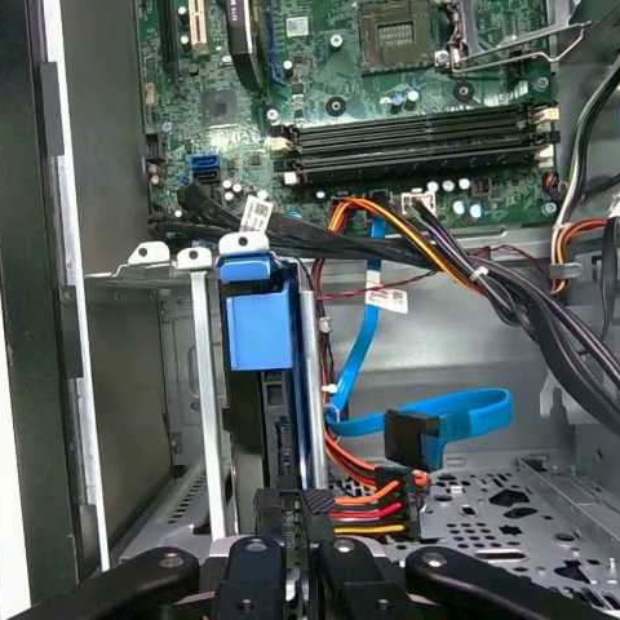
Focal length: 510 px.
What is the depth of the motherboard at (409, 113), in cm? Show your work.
Actual span ≈ 23.9 cm
Endpoints: (145, 113), (554, 113)
Span in the image = 554 - 145 = 409 px
Depth = focal length × actual span / span in the image = 510 × 23.9 / 409 = 29.8 cm
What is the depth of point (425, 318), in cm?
32.6
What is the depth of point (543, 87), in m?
0.29
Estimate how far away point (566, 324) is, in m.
0.23
